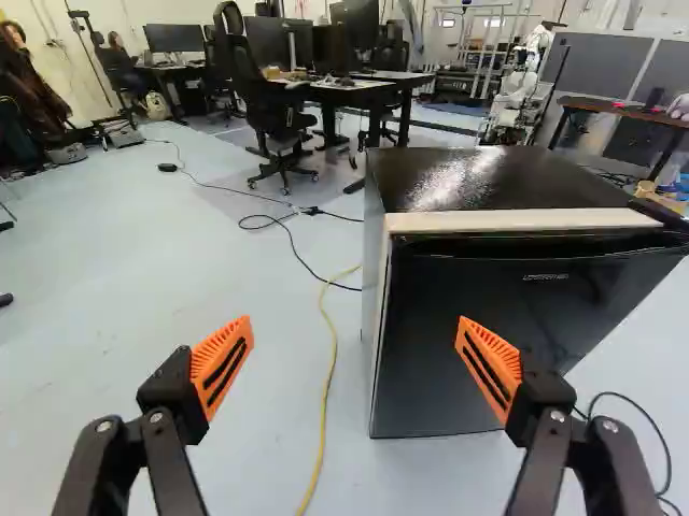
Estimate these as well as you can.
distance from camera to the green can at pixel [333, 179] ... not in view
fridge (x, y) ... [436, 349]
